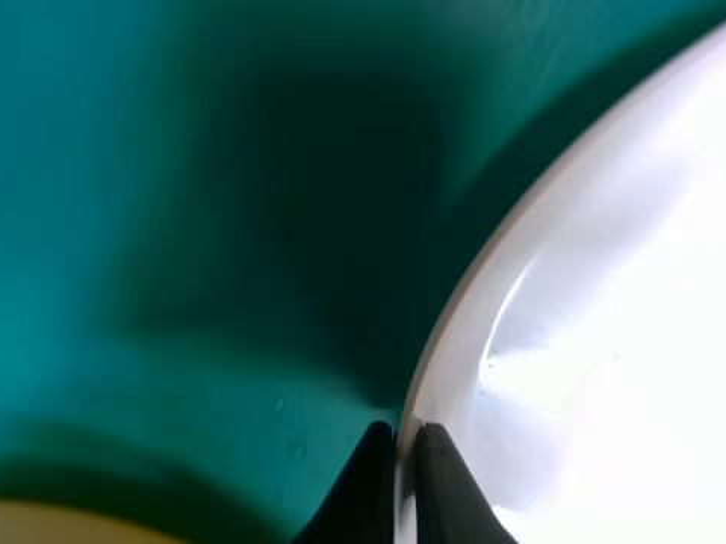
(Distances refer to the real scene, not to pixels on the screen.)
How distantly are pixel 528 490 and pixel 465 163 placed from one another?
77 mm

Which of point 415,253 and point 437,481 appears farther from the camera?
point 415,253

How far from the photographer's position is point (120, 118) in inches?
3.46

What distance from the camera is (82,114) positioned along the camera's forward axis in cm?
8.8

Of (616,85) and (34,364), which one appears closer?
(616,85)

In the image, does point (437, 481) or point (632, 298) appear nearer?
point (437, 481)

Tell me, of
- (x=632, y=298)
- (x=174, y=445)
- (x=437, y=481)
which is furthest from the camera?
(x=174, y=445)

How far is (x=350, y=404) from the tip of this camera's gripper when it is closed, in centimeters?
1.6

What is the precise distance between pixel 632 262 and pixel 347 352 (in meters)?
0.058

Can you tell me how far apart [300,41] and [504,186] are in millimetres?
42

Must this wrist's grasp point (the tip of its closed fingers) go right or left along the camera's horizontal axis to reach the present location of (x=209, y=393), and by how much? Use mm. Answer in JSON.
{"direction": "left", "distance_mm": 40}

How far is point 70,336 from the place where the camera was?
0.104 m

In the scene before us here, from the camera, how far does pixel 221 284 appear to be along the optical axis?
0.098 m

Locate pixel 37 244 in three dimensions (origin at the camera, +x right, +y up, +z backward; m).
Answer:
(-0.061, 0.005, -0.097)

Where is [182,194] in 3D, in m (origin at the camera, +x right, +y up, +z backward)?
(-0.032, 0.014, -0.092)

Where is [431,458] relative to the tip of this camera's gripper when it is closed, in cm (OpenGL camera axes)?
(0.3, 0.5, 1.9)

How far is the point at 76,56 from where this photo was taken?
84mm

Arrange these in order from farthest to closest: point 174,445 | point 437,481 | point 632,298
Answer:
point 174,445
point 632,298
point 437,481

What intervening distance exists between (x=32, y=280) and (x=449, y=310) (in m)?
0.081

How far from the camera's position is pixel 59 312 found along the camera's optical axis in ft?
0.334

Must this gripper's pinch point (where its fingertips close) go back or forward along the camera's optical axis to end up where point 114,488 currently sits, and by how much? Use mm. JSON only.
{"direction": "forward", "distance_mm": 23}

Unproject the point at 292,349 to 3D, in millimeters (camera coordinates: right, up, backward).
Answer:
(-14, -16, -102)

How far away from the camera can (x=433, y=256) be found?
3.57 inches

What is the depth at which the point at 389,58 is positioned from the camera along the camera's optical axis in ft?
0.263

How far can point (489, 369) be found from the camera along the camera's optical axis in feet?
0.320

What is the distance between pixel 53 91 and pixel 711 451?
0.148m
